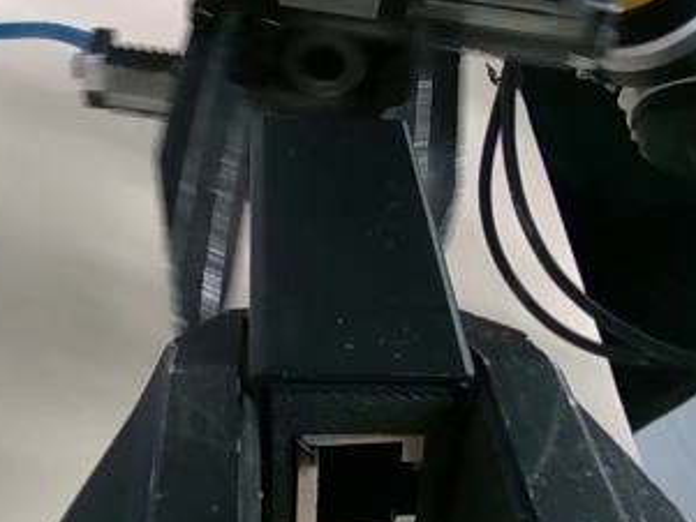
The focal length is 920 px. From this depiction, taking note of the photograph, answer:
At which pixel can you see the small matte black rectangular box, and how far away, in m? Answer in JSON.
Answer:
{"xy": [354, 430], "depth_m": 0.073}

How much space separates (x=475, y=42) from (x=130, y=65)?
7.4 cm

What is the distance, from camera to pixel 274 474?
74mm

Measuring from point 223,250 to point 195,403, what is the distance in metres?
0.076

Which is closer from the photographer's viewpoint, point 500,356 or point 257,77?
point 500,356

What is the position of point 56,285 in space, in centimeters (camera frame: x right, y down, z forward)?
(-9.6, 0.8, 29.4)

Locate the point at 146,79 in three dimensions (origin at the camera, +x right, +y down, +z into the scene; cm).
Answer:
(-4.3, -3.9, 19.3)

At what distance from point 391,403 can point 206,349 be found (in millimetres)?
17

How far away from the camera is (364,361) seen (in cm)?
7.2

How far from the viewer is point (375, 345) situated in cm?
7.3

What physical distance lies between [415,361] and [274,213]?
0.021 metres

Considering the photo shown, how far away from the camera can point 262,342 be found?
0.239ft

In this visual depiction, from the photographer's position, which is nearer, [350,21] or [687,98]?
[350,21]

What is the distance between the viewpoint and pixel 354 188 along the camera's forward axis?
0.090 m

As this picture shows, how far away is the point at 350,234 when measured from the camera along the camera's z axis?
0.084 meters

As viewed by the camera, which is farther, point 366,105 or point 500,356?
point 366,105

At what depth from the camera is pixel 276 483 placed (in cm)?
7.5

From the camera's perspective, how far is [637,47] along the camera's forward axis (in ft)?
1.012
